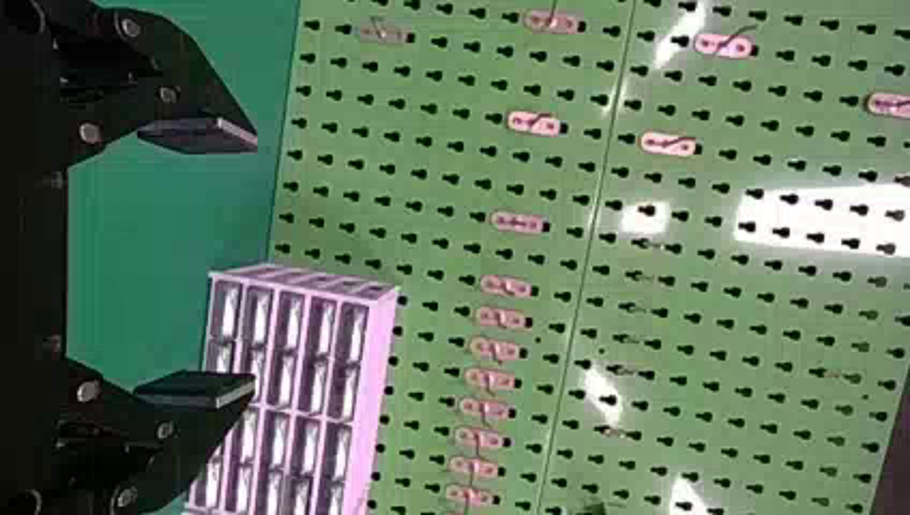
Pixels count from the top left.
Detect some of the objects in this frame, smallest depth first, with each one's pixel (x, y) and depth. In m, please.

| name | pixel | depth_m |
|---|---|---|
| pink storage rack | [316, 344] | 0.593 |
| pink pegboard hook | [883, 104] | 0.657 |
| pink pegboard hook | [737, 46] | 0.666 |
| pink pegboard hook | [653, 142] | 0.686 |
| pink pegboard hook | [529, 123] | 0.694 |
| pink pegboard hook | [376, 31] | 0.703 |
| pink pegboard hook | [507, 222] | 0.711 |
| green pegboard | [685, 219] | 0.713 |
| pink pegboard hook | [492, 284] | 0.722 |
| pink pegboard hook | [486, 316] | 0.726 |
| pink pegboard hook | [481, 346] | 0.730 |
| pink pegboard hook | [481, 378] | 0.735 |
| pink pegboard hook | [488, 410] | 0.738 |
| pink pegboard hook | [471, 436] | 0.744 |
| pink pegboard hook | [473, 466] | 0.747 |

